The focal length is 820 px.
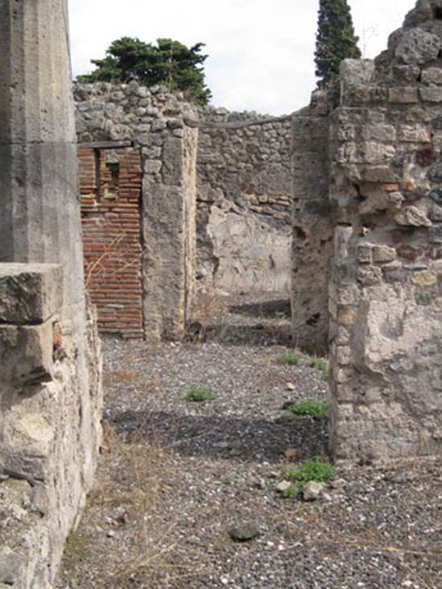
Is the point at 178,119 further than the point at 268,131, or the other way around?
the point at 268,131

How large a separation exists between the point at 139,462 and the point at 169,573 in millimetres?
1465

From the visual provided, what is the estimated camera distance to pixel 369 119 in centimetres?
534

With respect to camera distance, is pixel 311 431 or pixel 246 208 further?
pixel 246 208

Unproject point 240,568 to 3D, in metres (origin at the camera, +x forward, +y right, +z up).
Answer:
(4.24, 0.10, -1.41)

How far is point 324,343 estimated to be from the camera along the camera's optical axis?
983cm

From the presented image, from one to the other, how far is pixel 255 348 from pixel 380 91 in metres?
5.05

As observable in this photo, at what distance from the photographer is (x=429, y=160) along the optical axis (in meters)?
5.39

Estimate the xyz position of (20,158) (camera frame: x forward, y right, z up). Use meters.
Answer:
(4.70, -1.17, 0.79)

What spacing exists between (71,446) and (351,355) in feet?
6.44

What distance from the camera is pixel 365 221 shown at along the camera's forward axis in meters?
5.50

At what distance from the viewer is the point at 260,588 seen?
404 cm

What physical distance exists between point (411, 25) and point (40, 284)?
318cm

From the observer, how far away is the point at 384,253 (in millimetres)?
5433

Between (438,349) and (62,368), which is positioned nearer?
(62,368)

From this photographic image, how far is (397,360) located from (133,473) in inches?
74.4

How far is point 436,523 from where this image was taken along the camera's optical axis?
15.3 ft

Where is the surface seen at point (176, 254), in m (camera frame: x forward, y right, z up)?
(10.08, -0.55, 0.49)

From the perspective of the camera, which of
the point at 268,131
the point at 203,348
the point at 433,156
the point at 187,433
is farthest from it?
the point at 268,131

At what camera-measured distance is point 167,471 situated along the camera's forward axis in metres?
5.49

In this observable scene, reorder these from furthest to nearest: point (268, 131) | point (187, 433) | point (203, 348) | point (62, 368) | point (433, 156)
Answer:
point (268, 131) → point (203, 348) → point (187, 433) → point (433, 156) → point (62, 368)

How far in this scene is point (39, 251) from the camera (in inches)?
188

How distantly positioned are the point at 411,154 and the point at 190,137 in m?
6.01
